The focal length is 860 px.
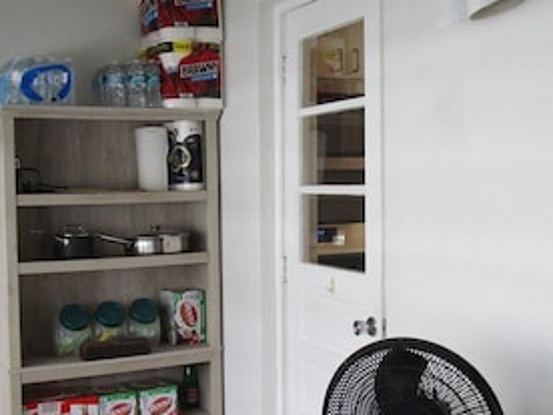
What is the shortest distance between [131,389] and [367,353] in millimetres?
1921

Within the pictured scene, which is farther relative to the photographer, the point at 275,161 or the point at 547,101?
the point at 275,161

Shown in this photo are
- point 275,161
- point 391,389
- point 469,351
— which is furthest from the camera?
point 275,161

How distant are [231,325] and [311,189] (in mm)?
834

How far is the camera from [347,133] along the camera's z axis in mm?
2922

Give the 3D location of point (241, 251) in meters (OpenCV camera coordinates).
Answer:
(-0.14, 0.18, 3.55)

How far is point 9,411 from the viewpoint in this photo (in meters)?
3.36

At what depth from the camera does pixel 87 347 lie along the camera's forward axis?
3.51 metres

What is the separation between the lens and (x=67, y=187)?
12.2ft

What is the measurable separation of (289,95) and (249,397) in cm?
123

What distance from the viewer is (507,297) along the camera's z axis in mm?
2145

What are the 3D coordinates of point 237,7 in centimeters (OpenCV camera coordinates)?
(-16, -81, 352)

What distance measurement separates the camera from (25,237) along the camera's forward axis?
3653 mm

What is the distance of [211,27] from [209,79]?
21cm

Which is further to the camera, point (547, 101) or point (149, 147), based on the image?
point (149, 147)

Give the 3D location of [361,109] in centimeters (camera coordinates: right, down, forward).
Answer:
(28, -32, 282)

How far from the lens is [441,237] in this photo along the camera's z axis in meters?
2.39

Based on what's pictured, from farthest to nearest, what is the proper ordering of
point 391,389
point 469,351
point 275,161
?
point 275,161
point 469,351
point 391,389

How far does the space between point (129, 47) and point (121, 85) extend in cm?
31

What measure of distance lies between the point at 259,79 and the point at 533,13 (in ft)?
4.85

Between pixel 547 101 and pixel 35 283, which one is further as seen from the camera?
pixel 35 283

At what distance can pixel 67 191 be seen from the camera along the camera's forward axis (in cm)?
357

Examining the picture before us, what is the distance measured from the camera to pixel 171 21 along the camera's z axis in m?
3.54
